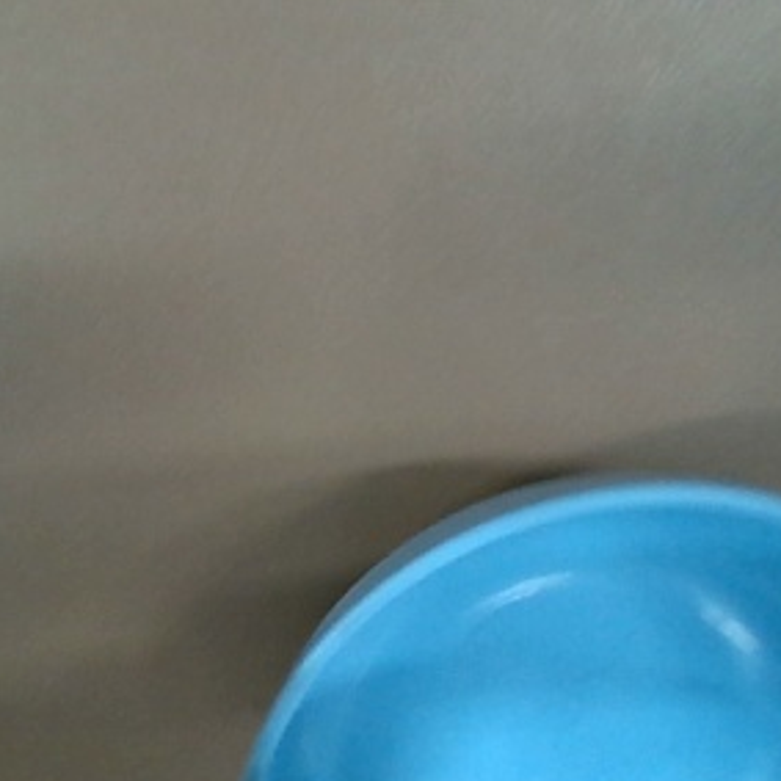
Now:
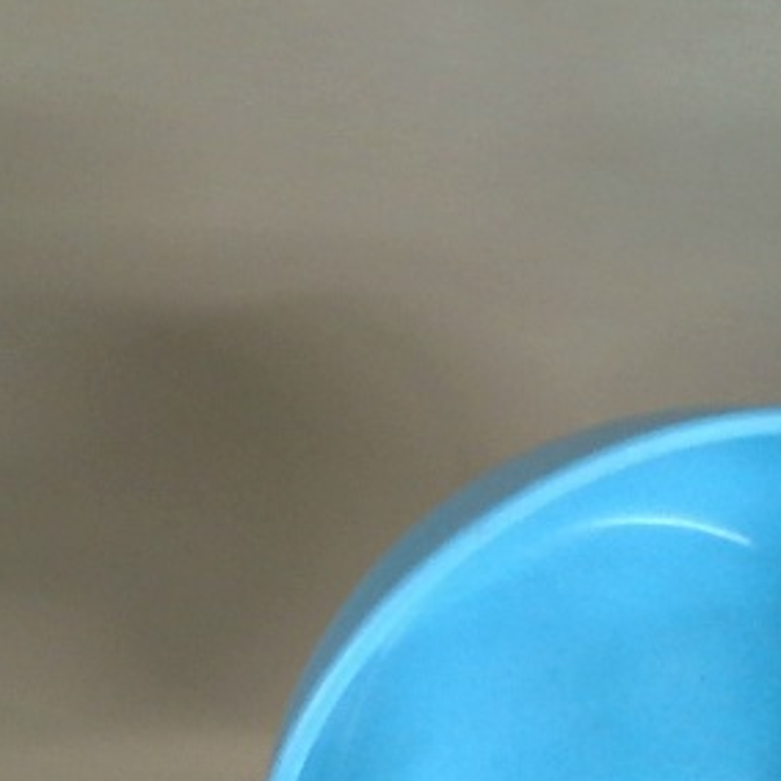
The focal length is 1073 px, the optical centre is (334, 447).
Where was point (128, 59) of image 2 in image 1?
out of view
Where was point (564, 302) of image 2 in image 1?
out of view
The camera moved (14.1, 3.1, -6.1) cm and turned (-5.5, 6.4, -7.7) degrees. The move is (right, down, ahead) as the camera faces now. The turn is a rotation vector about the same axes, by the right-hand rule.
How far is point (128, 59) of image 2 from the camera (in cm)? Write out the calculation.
Match in image 1: out of view, so can't triangulate
Estimated depth ≈ 26.9 cm
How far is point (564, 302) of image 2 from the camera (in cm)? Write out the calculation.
Match in image 1: out of view, so can't triangulate
Estimated depth ≈ 30.4 cm
